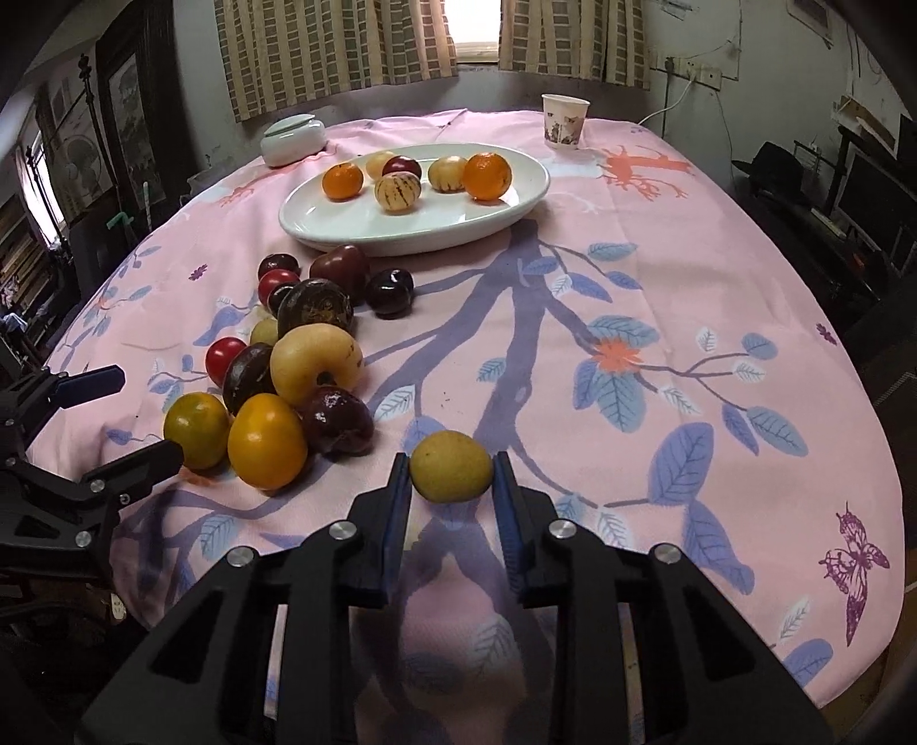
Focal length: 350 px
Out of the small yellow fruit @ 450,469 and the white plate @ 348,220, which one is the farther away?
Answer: The white plate
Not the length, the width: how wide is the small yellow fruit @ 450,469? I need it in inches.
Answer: Around 1.0 in
